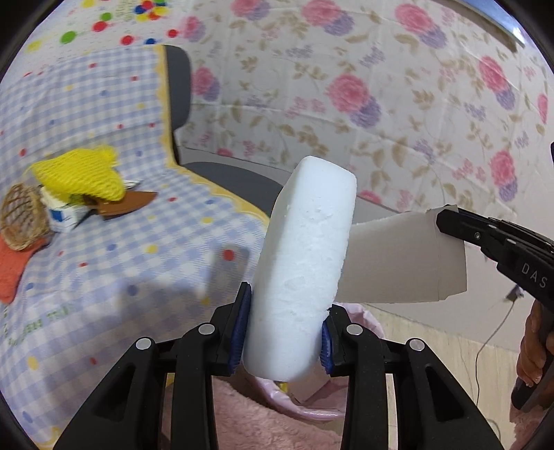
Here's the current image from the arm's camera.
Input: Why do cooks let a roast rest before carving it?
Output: Resting lets the juices settle back into the meat, so less runs out when it's cut.
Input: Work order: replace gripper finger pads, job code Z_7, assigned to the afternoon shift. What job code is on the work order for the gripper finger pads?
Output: The job code is Z_7.
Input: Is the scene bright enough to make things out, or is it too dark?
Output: It's bright enough to make things out clearly.
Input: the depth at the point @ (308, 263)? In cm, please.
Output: Estimated at 8 cm.
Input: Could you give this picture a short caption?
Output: A black gripper works beside a table with a checkered cover, with floral fabric in the background.
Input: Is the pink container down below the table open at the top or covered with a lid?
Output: It's open at the top, with no lid on it.
